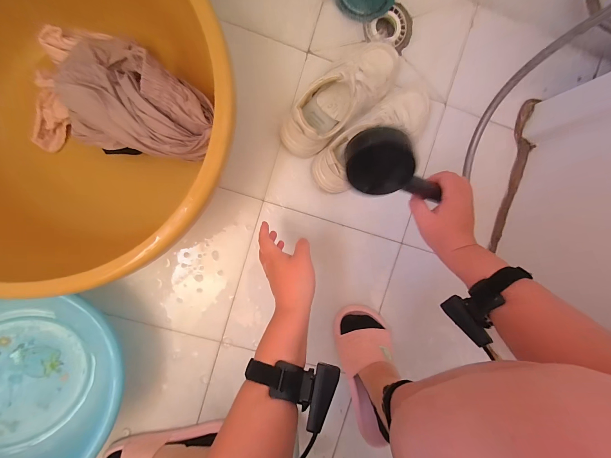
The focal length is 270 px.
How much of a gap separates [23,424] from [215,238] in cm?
44.6

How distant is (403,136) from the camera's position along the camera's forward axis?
29.5 centimetres

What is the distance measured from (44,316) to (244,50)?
0.610m

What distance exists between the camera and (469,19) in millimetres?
520

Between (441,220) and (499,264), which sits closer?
(499,264)

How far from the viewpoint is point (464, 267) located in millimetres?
357

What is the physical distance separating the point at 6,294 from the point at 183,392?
0.364 meters

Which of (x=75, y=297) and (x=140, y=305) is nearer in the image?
(x=75, y=297)

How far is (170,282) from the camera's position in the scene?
0.508 meters

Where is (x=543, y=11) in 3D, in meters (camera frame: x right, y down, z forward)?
(0.422, -0.385, 0.471)

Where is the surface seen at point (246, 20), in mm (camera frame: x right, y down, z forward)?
(-111, -389, 496)

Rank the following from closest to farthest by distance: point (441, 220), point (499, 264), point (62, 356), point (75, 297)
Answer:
point (499, 264)
point (441, 220)
point (75, 297)
point (62, 356)

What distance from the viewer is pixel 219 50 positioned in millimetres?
318

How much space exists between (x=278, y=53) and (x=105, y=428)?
707 mm

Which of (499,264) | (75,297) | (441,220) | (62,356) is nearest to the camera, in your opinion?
(499,264)

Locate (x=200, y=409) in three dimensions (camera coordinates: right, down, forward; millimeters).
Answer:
(-214, 366, 540)

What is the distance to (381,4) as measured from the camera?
1.676ft

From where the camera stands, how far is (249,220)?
528 mm

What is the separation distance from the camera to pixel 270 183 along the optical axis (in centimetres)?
52.3

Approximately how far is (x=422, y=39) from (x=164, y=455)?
92.5 cm

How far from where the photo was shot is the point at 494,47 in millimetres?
549

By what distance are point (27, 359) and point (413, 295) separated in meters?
0.731

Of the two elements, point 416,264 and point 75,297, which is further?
point 416,264
